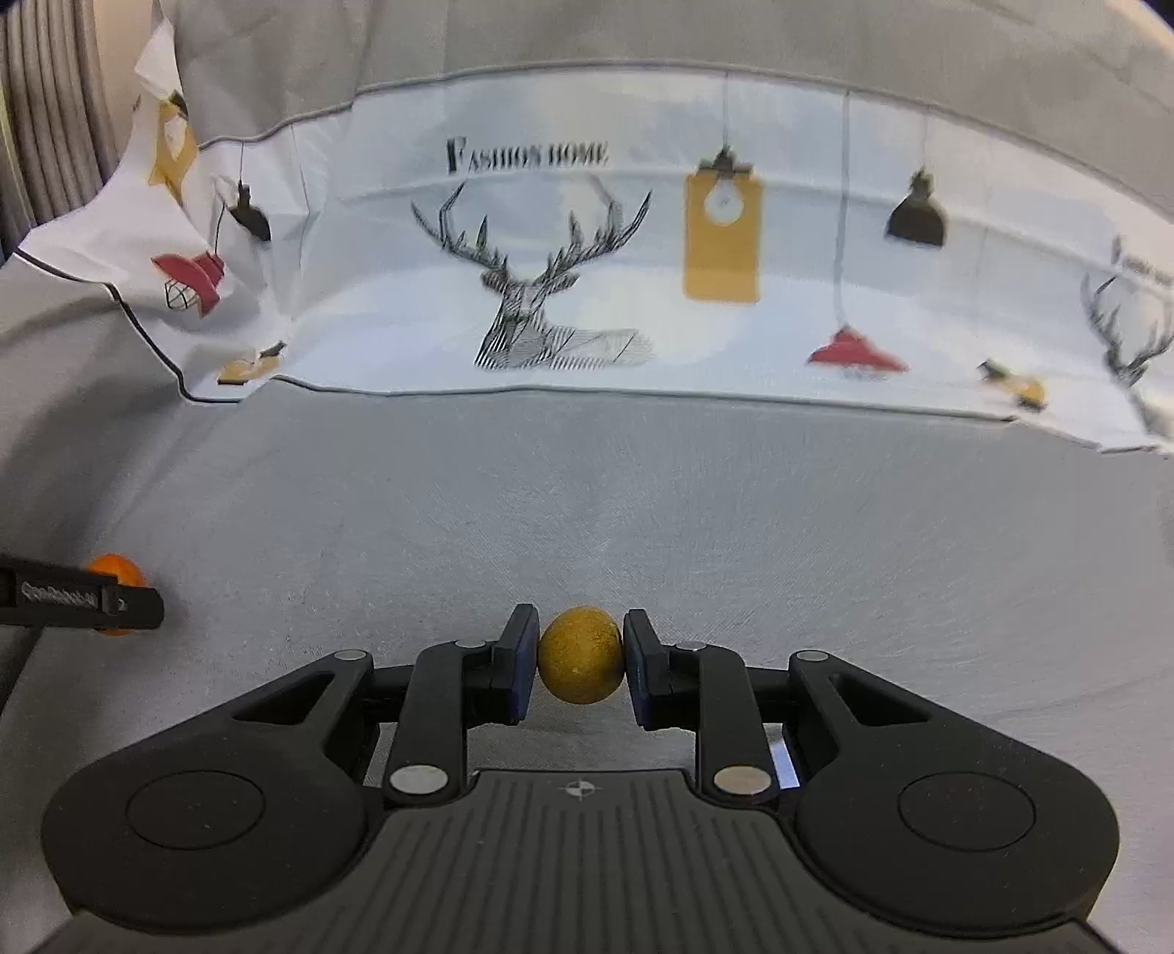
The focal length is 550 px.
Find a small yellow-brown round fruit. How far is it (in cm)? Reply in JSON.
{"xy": [580, 654], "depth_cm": 12.5}
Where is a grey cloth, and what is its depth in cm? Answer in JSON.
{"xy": [992, 568], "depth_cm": 23.9}
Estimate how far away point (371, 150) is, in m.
0.370
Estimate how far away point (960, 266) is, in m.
0.364
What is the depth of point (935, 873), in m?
0.036
